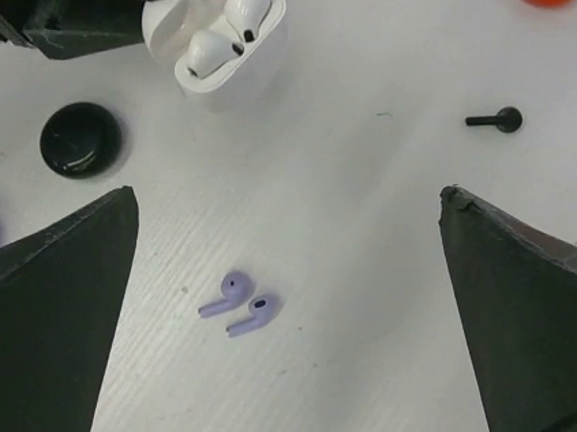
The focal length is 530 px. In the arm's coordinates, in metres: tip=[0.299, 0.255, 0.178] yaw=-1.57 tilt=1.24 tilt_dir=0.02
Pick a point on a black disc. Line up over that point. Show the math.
Black disc: at (81, 139)
Spot straight below the gripper: (308, 266)
Gap right in the image ≈ -0.134 m
Gap up in the image ≈ 0.074 m
Image right, in the arm's axes = (cos(yaw), sin(yaw)) = (cos(-1.57), sin(-1.57)) = (0.001, -1.000)
Image up, in the arm's axes = (-sin(yaw), cos(yaw)) = (1.000, 0.001)
Move = gap right · image right + gap up · image up = -0.134 · (0.001, -1.000) + 0.074 · (1.000, 0.001) = (0.074, 0.134) m
New position = tip + move = (0.299, 0.255) + (0.074, 0.134) = (0.373, 0.389) m
Length of the move = √(0.074² + 0.134²) = 0.153 m
Lined up before the move (within 0.02 m)? 0.153 ≥ 0.02, so no
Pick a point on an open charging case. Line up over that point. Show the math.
Open charging case: at (217, 25)
Spot straight below the gripper: (308, 266)
Gap right in the image ≈ -0.024 m
Gap up in the image ≈ 0.062 m
Image right, in the arm's axes = (cos(yaw), sin(yaw)) = (cos(-1.57), sin(-1.57)) = (0.001, -1.000)
Image up, in the arm's axes = (-sin(yaw), cos(yaw)) = (1.000, 0.001)
Move = gap right · image right + gap up · image up = -0.024 · (0.001, -1.000) + 0.062 · (1.000, 0.001) = (0.062, 0.024) m
New position = tip + move = (0.299, 0.255) + (0.062, 0.024) = (0.361, 0.279) m
Length of the move = √(0.062² + 0.024²) = 0.066 m
Lined up before the move (within 0.02 m)? 0.066 ≥ 0.02, so no
